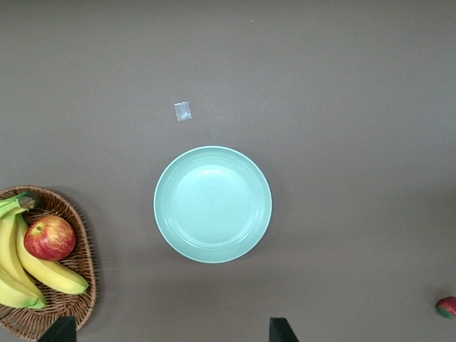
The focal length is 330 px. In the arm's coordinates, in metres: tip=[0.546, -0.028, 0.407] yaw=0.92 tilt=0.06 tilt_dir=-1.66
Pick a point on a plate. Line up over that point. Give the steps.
Plate: at (213, 200)
Going straight down, the gripper lands at: (201, 207)
Offset right in the image ≈ 0.022 m
Offset up in the image ≈ 0.013 m
Image right, in the arm's axes = (cos(yaw), sin(yaw)) = (cos(0.92), sin(0.92)) = (0.606, 0.796)
Image up, in the arm's axes = (-sin(yaw), cos(yaw)) = (-0.796, 0.606)
Move = offset right · image right + offset up · image up = 0.022 · (0.606, 0.796) + 0.013 · (-0.796, 0.606) = (0.003, 0.025) m
Target = tip + move = (0.546, -0.028) + (0.003, 0.025) = (0.549, -0.003) m
Length of the move = √(0.003² + 0.025²) = 0.025 m
Lined up to begin with (within 0.02 m)? 0.025 ≥ 0.02, so no
